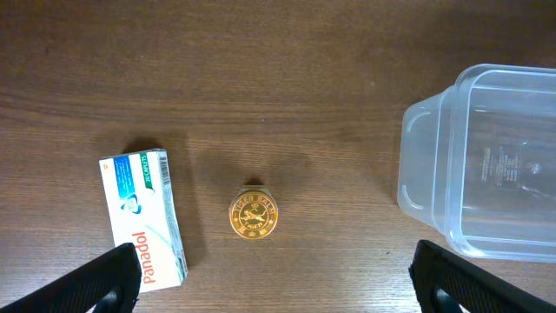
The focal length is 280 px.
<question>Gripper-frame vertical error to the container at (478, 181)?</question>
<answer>8.0cm down</answer>
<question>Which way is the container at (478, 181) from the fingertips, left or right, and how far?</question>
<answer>21.0cm to the right</answer>
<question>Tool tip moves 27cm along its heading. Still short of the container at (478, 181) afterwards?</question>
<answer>No</answer>
